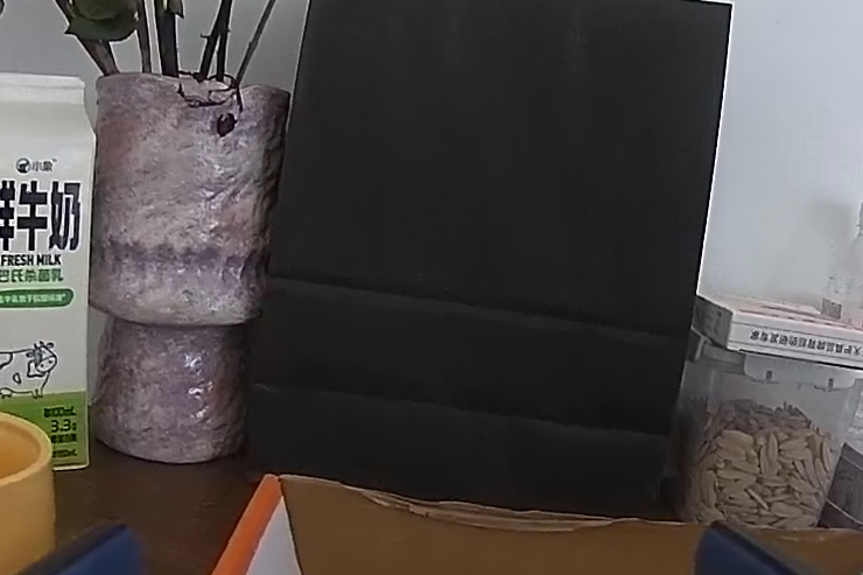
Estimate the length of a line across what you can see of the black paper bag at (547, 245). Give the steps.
Physical size ~ 25.3 cm
Endpoints: (274, 208), (700, 267)
Apparent size = sqrt((700 - 274)**2 + (267 - 208)**2) = 430 px
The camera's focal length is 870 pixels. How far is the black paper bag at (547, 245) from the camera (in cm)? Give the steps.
Depth = focal length * physical size / apparent size = 870 * 25.3 / 430 = 51.2 cm
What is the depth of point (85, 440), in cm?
49.9
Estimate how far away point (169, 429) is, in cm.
53.0
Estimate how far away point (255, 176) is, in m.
0.515
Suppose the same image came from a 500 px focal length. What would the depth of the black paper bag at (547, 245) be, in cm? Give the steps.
Depth = focal length * physical size / apparent size = 500 * 25.3 / 430 = 29.4 cm
